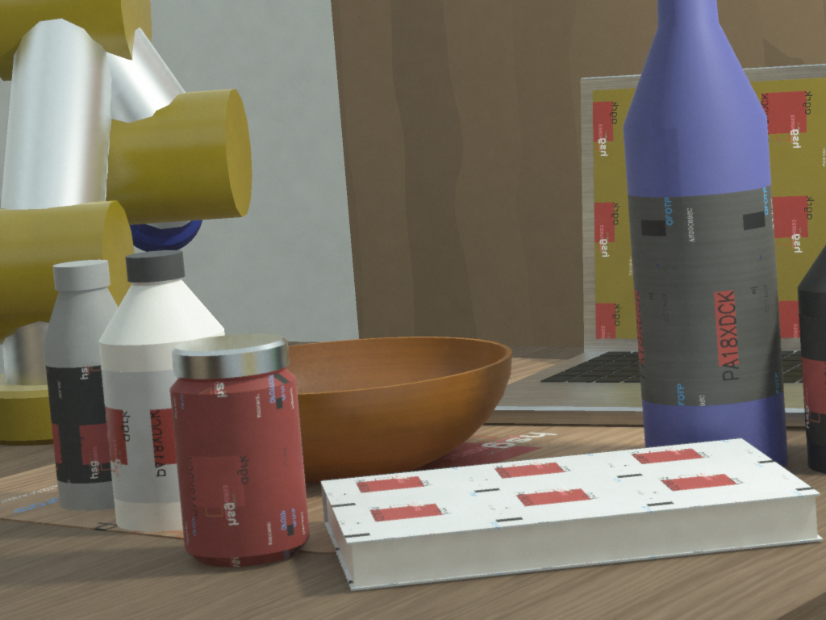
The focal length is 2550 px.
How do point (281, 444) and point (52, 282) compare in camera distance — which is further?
point (52, 282)

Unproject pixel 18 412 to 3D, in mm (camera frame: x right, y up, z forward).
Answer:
(-249, -64, 1607)

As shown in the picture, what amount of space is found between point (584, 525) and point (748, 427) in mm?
199

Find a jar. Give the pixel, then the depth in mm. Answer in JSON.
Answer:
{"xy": [239, 450], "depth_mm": 1209}

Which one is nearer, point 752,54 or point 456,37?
point 752,54

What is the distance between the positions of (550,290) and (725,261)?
0.69 metres

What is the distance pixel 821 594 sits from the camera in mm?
1096

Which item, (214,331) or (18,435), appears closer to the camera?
(214,331)

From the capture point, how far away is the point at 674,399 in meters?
1.34

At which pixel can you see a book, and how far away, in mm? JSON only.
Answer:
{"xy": [564, 513], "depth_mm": 1179}

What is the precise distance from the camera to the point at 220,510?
1.21 meters

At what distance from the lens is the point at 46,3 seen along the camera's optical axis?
66.91 inches

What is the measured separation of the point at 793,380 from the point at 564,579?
0.43 metres

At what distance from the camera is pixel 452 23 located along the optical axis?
6.628 ft

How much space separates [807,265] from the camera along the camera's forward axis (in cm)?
165.5

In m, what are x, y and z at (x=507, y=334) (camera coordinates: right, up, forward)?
(0.076, -0.020, 2.035)

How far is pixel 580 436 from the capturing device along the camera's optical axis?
1487mm

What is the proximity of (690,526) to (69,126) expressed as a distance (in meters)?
0.64

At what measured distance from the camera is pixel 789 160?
1.66 metres
